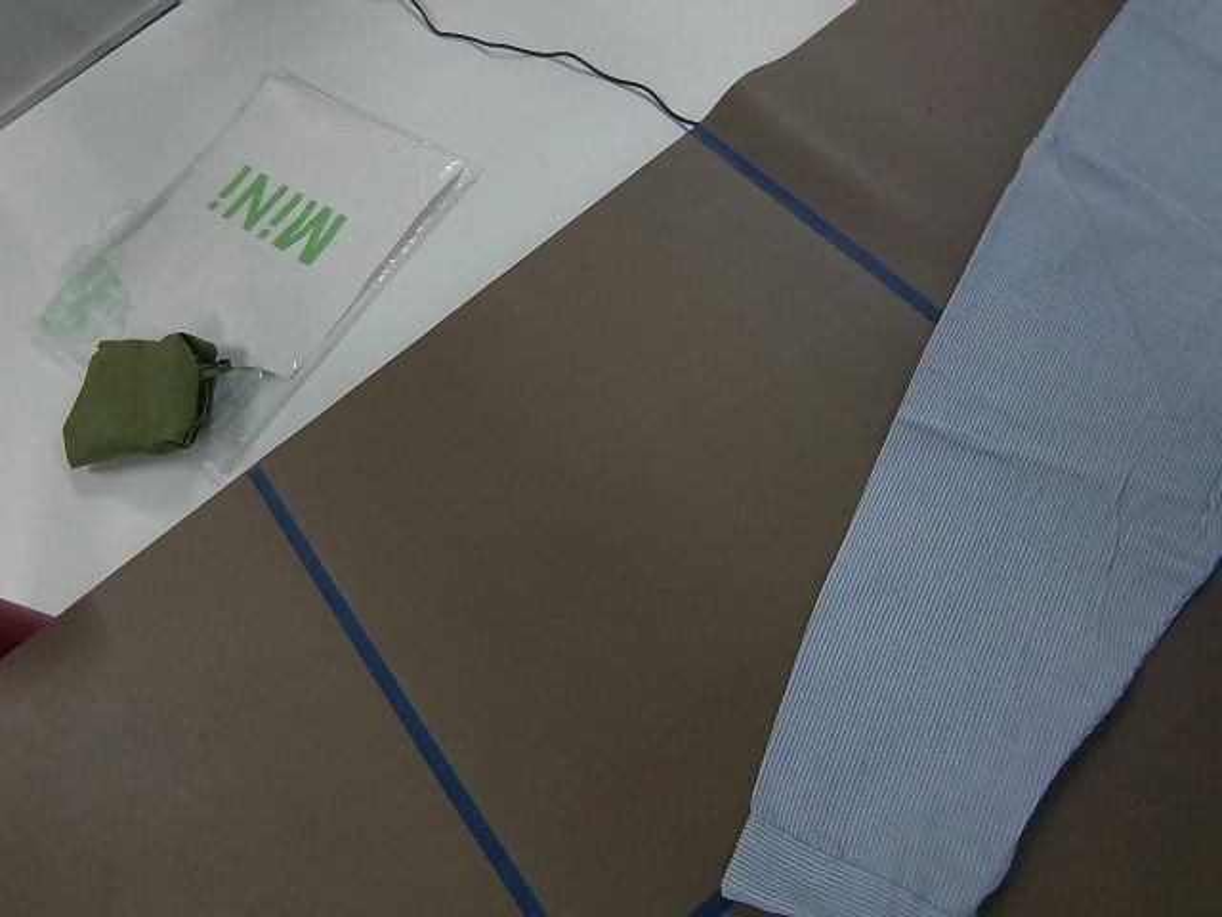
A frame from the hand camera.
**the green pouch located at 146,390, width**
About 0.12 m across.

